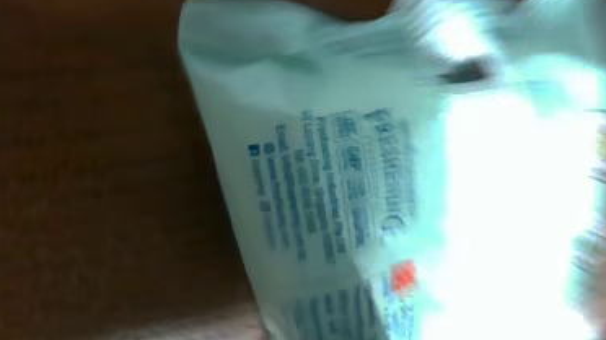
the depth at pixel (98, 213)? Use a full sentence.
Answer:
The camera sees pixel (98, 213) at a depth of 9.0 cm.
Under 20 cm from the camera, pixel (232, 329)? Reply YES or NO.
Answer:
YES
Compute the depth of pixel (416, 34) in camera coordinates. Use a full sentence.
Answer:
From where the picture was taken, pixel (416, 34) is about 8.9 cm away.
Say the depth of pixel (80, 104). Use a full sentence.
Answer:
The distance from the camera to pixel (80, 104) comes out to 8.6 cm.
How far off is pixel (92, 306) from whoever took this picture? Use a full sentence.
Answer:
Pixel (92, 306) lies at roughly 9.3 cm from the camera.
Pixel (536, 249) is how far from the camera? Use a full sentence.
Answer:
Pixel (536, 249) appears at a camera distance of 10.2 cm.
